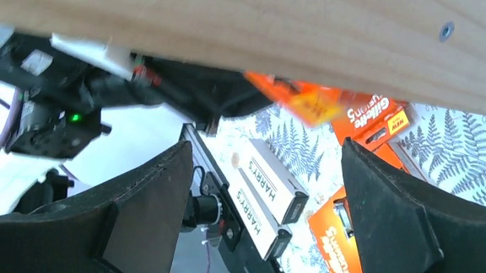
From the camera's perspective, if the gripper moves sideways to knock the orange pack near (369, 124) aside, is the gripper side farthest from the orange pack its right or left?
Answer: left
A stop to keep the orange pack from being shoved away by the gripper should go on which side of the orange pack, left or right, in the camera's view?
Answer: right
